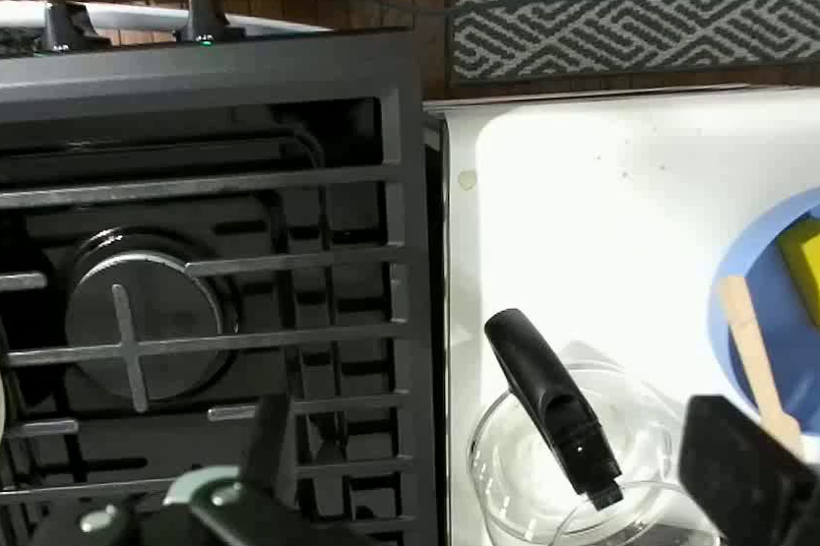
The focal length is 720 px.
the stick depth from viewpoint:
18.0 inches
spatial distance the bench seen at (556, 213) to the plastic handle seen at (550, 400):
5.6 inches
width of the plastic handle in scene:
1.2 inches
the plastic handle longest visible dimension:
5.2 inches
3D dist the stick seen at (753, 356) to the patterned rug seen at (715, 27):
41.1 inches
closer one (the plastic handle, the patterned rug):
the plastic handle
